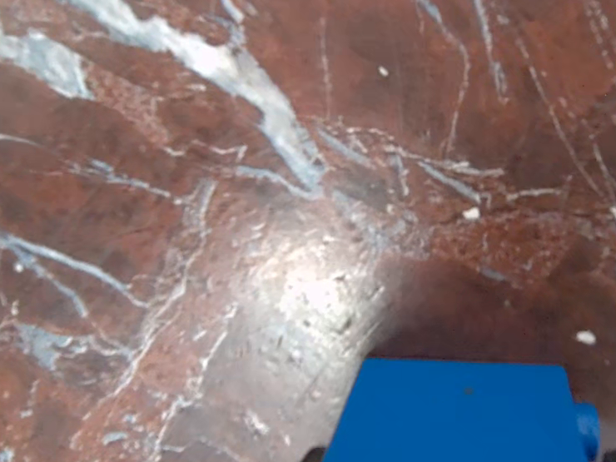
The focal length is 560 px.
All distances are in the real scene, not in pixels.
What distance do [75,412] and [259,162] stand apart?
64 mm

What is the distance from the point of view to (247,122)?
0.354 ft

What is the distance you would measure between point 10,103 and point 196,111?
36mm

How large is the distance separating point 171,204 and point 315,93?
0.034m

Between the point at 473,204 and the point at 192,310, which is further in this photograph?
the point at 192,310

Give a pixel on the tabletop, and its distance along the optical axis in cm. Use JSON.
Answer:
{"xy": [318, 292], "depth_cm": 11.3}

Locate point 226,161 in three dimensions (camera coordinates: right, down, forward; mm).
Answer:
(-14, -13, 111)

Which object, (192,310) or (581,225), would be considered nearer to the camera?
(581,225)

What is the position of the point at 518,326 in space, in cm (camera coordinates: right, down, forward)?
(3.9, 1.7, 10.2)

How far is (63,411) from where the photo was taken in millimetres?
138

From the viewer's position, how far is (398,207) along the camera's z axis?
0.339ft

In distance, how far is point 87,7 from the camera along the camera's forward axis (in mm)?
111

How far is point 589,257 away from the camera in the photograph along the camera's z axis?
3.71 inches

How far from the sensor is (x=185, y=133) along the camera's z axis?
0.368ft

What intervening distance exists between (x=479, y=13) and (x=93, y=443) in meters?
0.112

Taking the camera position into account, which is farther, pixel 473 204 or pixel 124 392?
pixel 124 392

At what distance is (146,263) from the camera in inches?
4.82

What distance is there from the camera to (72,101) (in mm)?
118
